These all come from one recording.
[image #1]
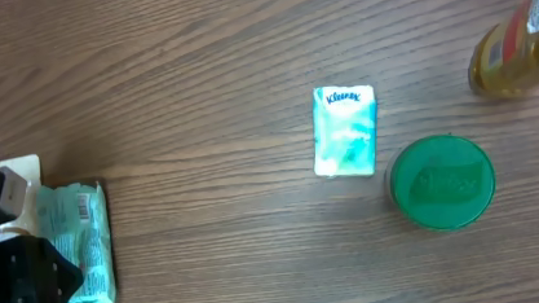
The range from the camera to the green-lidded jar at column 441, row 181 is 28.3 centimetres.
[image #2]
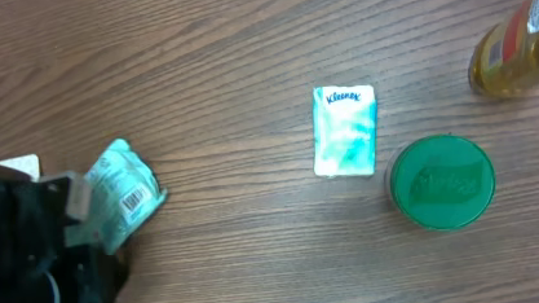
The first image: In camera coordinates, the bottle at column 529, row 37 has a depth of 23.8 centimetres.
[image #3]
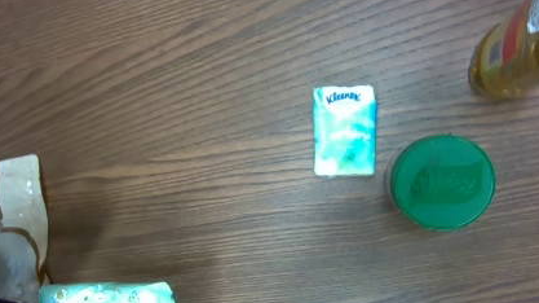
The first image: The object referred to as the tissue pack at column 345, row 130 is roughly 7.4 centimetres long.
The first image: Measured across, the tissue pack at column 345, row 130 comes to 5.1 centimetres.
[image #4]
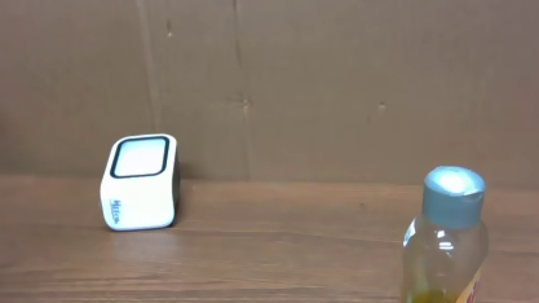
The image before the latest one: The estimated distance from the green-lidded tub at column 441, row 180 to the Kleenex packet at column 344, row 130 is 9.6 centimetres.
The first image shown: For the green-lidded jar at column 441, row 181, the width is 6.9 centimetres.
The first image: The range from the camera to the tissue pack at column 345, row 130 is 35.0 centimetres.
